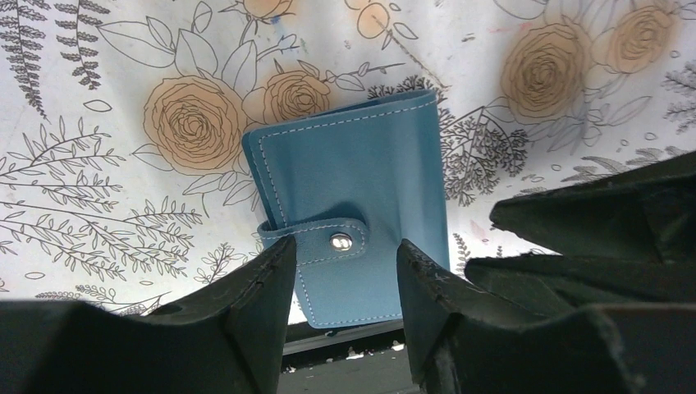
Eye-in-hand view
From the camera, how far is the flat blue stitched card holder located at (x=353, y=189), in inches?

5.5 in.

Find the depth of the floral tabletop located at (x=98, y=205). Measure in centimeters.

15.0 cm.

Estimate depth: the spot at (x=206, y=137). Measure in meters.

0.143 m.

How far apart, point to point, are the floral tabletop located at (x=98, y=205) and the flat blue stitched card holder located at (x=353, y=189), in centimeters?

11.0 cm.

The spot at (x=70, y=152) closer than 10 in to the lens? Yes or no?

Yes.

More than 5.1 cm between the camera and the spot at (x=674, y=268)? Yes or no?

Yes.

